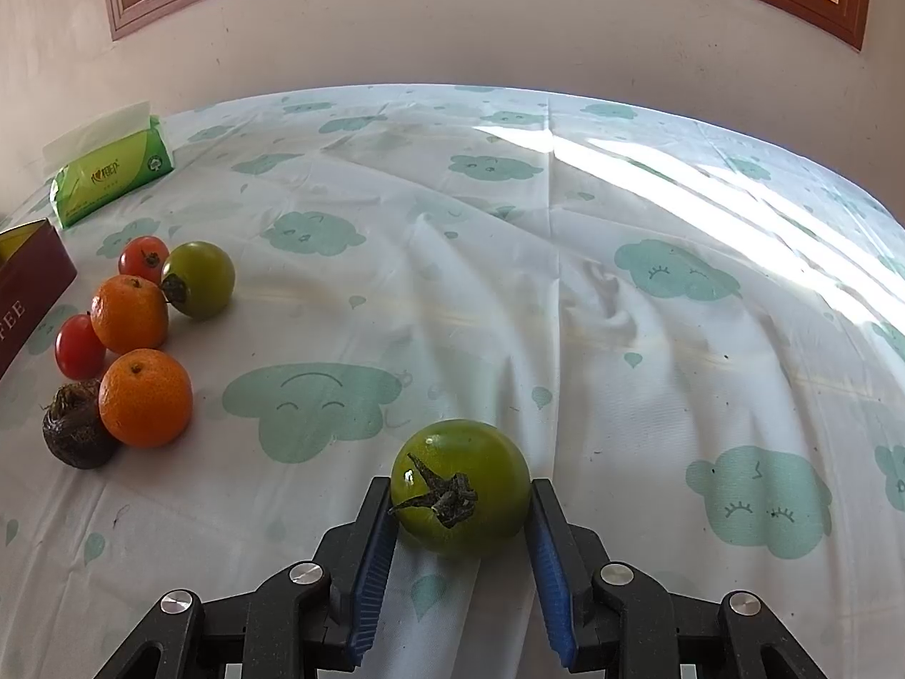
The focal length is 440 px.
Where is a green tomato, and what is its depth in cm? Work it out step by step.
Pixel: (463, 487)
Opposite edges: (391, 487), (530, 487)
Span in the image = 530 − 391 = 139 px
True span ≈ 3.5 cm
Distance from the camera = focal length × true span / span in the image = 440 × 3.5 / 139 = 11.1 cm
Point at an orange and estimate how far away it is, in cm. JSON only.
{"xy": [145, 390], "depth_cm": 12.3}
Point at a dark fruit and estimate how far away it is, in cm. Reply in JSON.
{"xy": [86, 445], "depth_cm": 12.0}
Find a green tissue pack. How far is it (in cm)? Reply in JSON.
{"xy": [118, 151], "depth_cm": 27.8}
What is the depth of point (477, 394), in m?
0.154
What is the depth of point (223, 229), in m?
0.238
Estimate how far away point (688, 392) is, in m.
0.153
